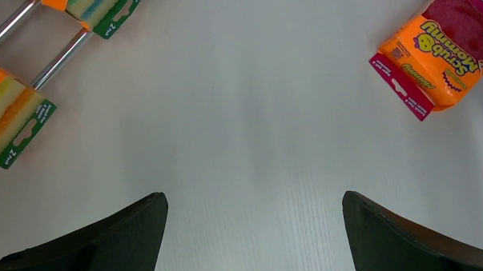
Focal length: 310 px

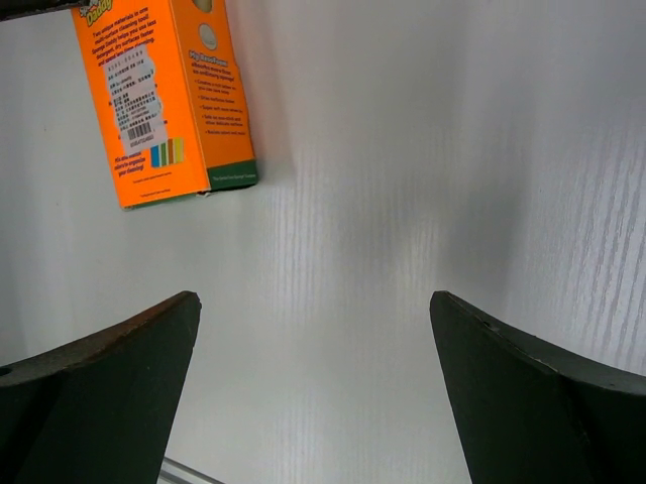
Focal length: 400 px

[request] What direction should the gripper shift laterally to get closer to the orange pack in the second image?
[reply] left
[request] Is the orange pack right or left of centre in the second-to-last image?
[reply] right
